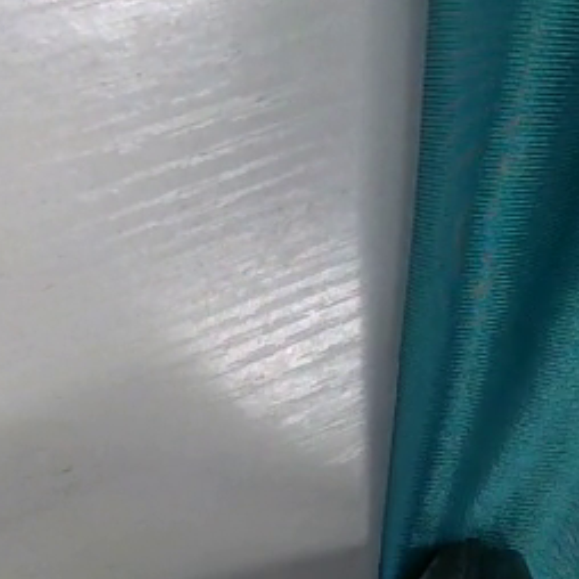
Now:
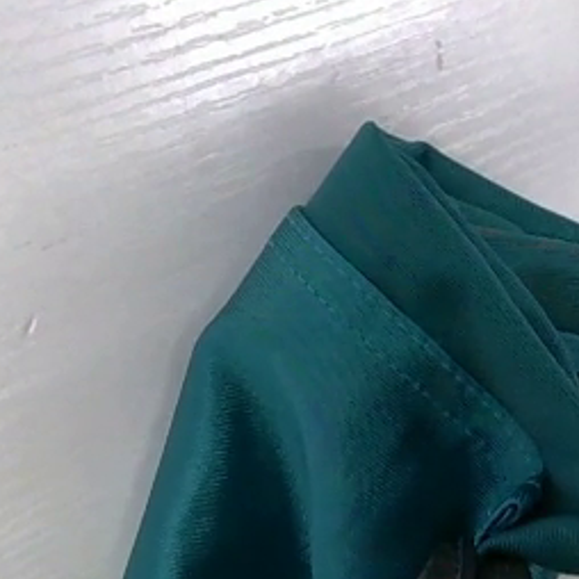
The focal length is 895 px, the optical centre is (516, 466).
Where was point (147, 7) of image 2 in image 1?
out of view
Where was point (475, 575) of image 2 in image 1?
on the gripper
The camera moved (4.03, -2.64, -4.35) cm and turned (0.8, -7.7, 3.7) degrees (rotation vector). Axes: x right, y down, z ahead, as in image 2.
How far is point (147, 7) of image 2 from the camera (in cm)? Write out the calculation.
In image 1: out of view, so can't triangulate
Depth: about 14.2 cm
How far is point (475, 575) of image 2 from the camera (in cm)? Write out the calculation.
In image 1: it moves with the camera, so can't triangulate
Depth: about 12.6 cm
